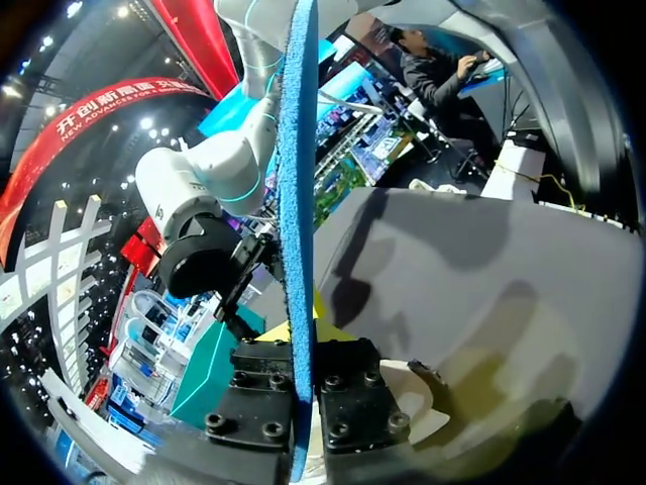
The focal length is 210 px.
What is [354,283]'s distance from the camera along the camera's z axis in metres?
0.455

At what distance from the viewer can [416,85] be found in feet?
2.931

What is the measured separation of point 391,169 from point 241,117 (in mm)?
1848

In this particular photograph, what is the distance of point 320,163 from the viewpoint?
2.308 m

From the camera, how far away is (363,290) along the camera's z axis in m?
0.412

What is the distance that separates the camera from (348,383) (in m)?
0.064

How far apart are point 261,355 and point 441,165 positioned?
2.336 m

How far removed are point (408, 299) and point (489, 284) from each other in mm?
134

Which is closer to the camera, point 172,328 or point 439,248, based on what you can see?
point 439,248

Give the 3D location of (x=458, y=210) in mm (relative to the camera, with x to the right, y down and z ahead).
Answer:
(259, -56, 322)

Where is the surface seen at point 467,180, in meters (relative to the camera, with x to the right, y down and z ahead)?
(1.243, -0.501, 1.371)

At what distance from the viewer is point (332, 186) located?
2.371m

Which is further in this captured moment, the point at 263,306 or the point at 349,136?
the point at 349,136

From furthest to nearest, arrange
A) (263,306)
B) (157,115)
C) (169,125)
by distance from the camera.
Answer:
1. (169,125)
2. (157,115)
3. (263,306)

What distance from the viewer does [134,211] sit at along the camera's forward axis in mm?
4874

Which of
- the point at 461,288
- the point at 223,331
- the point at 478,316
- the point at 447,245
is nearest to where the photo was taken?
the point at 478,316

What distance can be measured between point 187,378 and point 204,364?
116mm

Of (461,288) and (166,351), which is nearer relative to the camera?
(461,288)

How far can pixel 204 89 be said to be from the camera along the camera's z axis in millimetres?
3834

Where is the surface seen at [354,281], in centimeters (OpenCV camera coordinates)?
(8.6, 8.7, 46.0)

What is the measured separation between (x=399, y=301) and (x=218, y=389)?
0.407 m

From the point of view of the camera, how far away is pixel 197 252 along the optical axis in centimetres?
17.6

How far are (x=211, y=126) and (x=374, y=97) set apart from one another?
1716 millimetres
